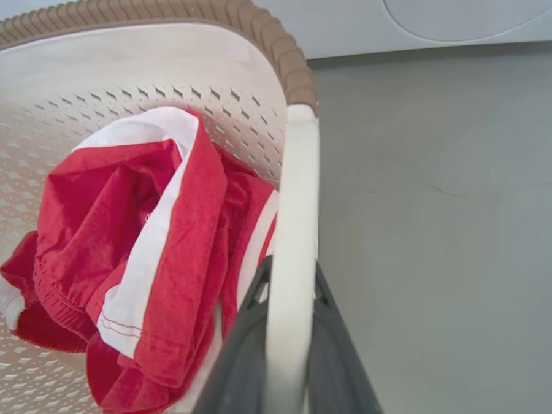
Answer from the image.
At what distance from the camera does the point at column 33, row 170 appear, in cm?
21.4 cm
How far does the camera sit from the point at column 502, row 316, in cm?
19.3 cm
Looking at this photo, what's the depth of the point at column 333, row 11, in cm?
16.6 cm
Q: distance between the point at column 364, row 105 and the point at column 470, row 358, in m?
0.198 m
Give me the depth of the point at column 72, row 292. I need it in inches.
6.9 in
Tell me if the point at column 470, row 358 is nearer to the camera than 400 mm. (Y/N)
Y
